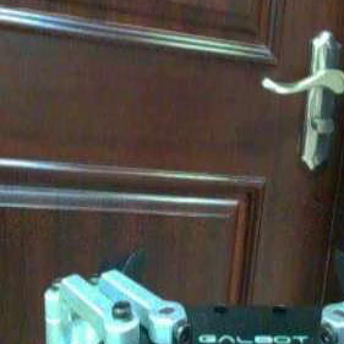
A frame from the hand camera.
Operator: Next, the distance between pixel (x=191, y=120) and the handle near (x=313, y=93). Measure in m.
Robot: 0.175 m.
Operator: Quick one: depth of the handle near (x=313, y=93) in m?
Robot: 0.538 m.
Operator: Does pixel (x=129, y=287) lie farther from the camera than pixel (x=109, y=103)? Yes or no?
Robot: No.
